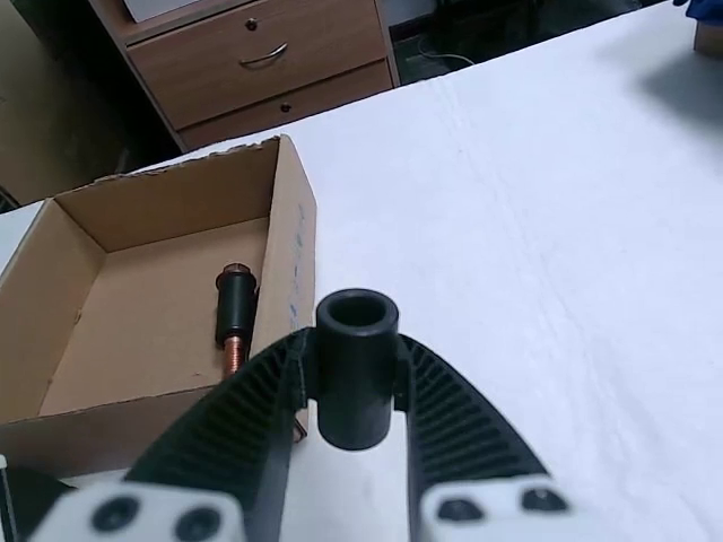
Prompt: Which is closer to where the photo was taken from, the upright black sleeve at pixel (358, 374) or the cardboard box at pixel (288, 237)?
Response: Of the upright black sleeve at pixel (358, 374) and the cardboard box at pixel (288, 237), nearest the camera position is the upright black sleeve.

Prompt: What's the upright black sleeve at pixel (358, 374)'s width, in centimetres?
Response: To fit around the upright black sleeve at pixel (358, 374), the fingers should spread 2.1 centimetres.

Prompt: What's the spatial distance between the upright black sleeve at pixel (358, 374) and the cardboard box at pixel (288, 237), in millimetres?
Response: The straight-line distance between the upright black sleeve at pixel (358, 374) and the cardboard box at pixel (288, 237) is 122 millimetres.

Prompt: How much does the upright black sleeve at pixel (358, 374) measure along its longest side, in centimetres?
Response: Physically, the upright black sleeve at pixel (358, 374) is about 4.3 centimetres in length.

